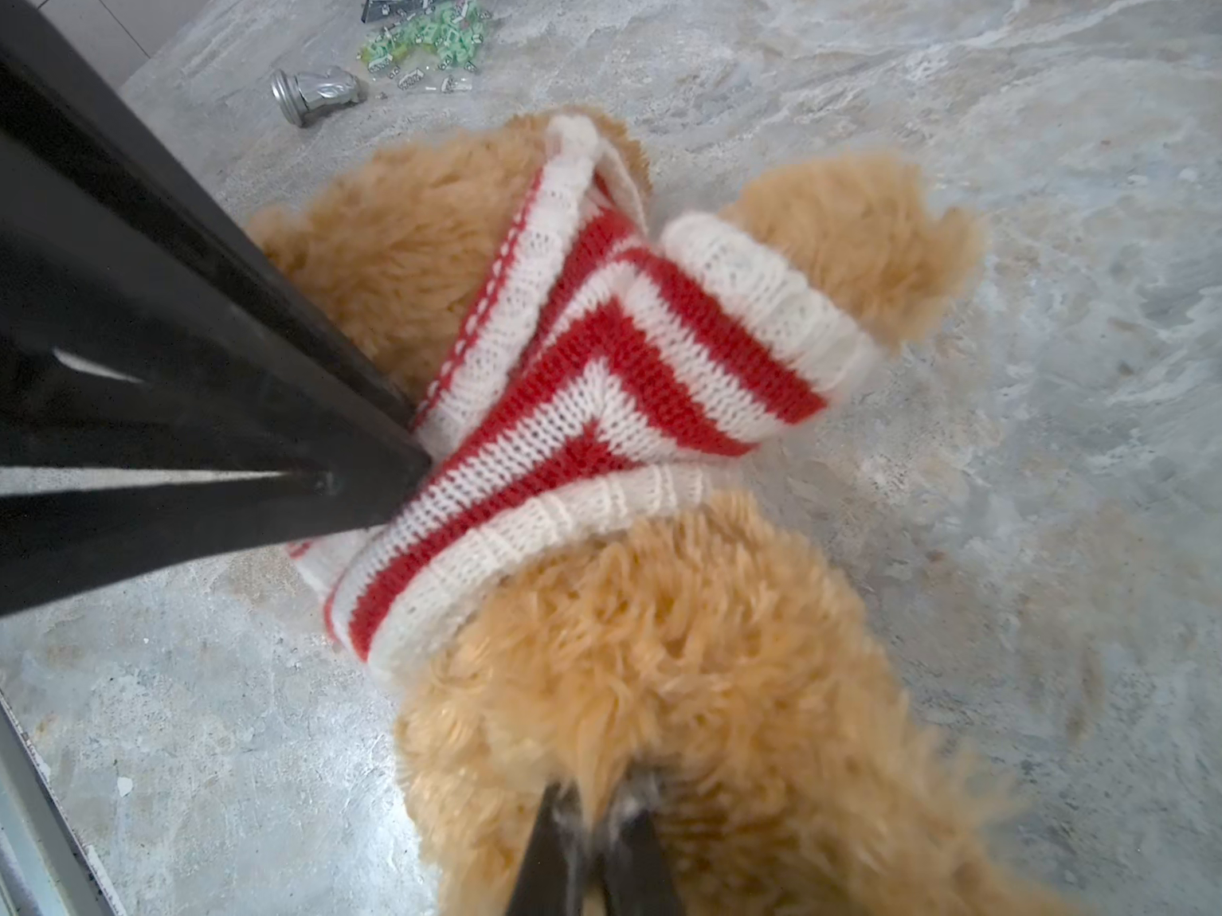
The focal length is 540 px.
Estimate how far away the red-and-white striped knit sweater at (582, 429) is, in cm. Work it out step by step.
Actual span ≈ 9.6 cm
Edges: (405, 682), (727, 223)
Span in pixels = √((727 − 405)² + (682 − 223)²) = 561 px
Depth = focal length × actual span / span in pixels = 540 × 9.6 / 561 = 9.2 cm
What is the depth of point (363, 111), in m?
0.356
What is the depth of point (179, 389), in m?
0.064
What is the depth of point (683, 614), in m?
0.086
